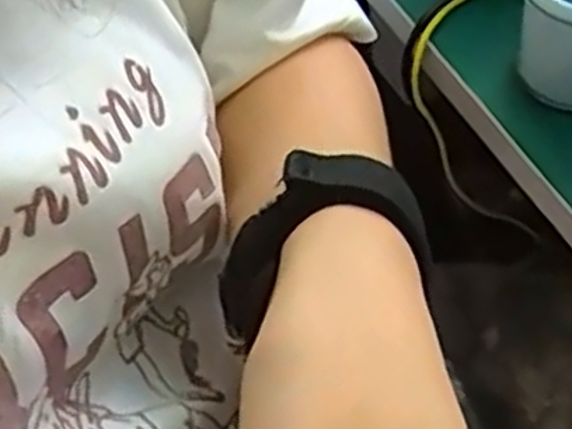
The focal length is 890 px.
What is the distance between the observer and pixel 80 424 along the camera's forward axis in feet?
0.874

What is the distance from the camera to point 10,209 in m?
0.221

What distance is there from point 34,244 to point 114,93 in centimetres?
4.7

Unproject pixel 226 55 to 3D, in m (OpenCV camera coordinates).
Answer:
(-0.020, -0.057, 0.327)

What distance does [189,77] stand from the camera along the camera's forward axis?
0.286m

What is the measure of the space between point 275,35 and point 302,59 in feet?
0.042

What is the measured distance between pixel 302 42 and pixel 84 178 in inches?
4.99

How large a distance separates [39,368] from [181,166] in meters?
0.068

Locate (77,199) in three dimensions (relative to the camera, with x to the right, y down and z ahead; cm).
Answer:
(-5.0, -0.4, 23.4)

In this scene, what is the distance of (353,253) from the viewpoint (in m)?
0.211

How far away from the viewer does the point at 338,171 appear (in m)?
0.229

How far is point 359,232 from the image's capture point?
219 millimetres

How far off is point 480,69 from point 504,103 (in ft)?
0.071

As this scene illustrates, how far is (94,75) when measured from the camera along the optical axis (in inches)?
9.73

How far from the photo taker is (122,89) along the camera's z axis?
254 mm

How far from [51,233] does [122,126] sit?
0.117ft

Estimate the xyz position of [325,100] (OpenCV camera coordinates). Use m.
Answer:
(0.015, -0.041, 0.322)

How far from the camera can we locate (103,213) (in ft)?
0.795
